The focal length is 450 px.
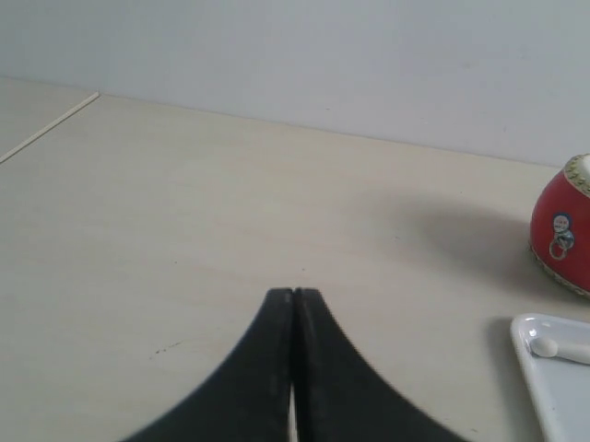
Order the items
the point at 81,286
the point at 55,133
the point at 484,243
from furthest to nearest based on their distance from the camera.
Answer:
1. the point at 55,133
2. the point at 484,243
3. the point at 81,286

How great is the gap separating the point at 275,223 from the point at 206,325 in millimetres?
149

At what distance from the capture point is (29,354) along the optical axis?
308 millimetres

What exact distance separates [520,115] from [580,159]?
23.2 centimetres

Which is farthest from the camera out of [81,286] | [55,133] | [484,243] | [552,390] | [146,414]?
[55,133]

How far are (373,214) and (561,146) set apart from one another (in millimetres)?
347

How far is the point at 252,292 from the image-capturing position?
0.380 meters

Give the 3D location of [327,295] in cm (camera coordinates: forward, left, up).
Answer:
(38.8, -2.9, -8.1)

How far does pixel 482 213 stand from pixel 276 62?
346 mm

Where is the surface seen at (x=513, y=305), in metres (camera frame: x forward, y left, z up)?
(0.404, -0.195, -0.093)

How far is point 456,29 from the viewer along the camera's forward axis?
59.5cm

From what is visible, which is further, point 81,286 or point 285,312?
point 81,286

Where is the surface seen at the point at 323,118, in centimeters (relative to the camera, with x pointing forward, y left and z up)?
(68.8, -4.5, 12.4)

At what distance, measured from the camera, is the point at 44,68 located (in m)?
0.708

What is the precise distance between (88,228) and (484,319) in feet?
1.188

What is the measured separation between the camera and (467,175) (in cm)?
61.5

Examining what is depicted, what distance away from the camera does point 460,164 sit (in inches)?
25.35

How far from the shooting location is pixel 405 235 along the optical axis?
477 mm

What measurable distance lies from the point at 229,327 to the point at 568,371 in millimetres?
259

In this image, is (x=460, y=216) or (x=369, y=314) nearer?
(x=369, y=314)

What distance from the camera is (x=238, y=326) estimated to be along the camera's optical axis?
348mm

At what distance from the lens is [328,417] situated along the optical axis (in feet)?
0.209
